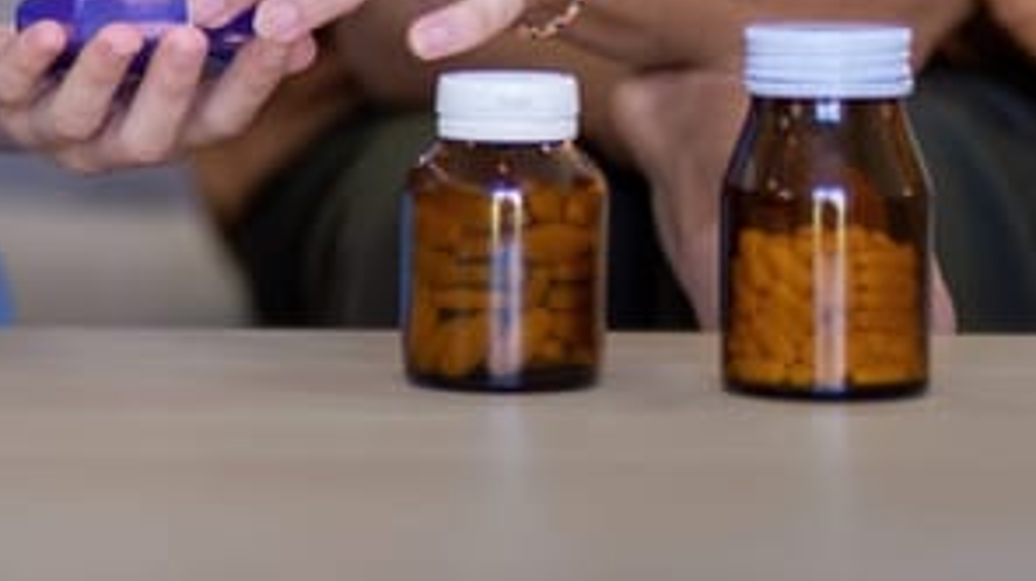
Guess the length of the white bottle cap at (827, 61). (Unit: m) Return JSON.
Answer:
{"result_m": 0.05}
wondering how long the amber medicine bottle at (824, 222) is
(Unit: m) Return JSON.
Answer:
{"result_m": 0.11}
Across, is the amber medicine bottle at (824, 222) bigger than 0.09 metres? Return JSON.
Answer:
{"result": false}
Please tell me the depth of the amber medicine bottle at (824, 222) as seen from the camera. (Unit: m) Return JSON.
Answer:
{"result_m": 1.33}
